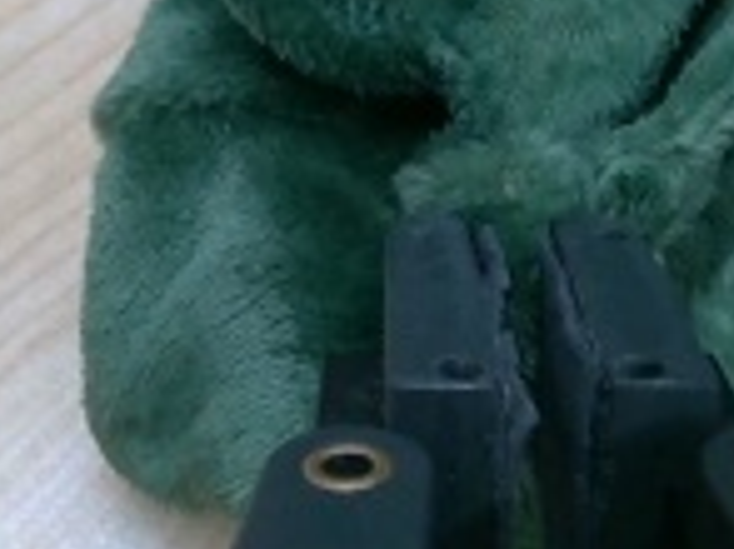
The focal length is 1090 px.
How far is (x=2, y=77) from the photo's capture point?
0.192m

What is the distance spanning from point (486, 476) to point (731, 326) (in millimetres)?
73

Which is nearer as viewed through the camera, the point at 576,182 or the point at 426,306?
the point at 426,306

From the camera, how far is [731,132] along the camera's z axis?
12.0 cm

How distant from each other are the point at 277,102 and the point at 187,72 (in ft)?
0.035

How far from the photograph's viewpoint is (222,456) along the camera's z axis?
0.111m

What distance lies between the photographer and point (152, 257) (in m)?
0.120

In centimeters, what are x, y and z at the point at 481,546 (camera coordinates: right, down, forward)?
(0.8, 2.0, 7.9)

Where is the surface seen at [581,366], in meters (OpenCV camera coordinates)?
(0.016, 0.007, 0.079)

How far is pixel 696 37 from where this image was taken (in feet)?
0.458

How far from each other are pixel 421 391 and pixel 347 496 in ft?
0.035

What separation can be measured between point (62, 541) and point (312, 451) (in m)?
0.099

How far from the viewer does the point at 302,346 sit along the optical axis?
10.7 cm

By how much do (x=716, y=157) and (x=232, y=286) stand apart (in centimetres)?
5.5

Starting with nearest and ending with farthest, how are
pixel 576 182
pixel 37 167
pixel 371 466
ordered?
1. pixel 371 466
2. pixel 576 182
3. pixel 37 167

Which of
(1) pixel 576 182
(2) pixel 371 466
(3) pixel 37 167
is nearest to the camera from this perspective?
(2) pixel 371 466

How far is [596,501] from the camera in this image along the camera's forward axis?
0.255 ft

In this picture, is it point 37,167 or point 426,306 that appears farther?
point 37,167

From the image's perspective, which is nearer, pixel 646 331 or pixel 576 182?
pixel 646 331

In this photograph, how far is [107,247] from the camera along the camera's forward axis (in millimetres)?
125

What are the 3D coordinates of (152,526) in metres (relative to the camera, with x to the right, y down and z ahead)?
(-0.031, 0.037, 0.161)

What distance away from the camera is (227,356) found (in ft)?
0.359
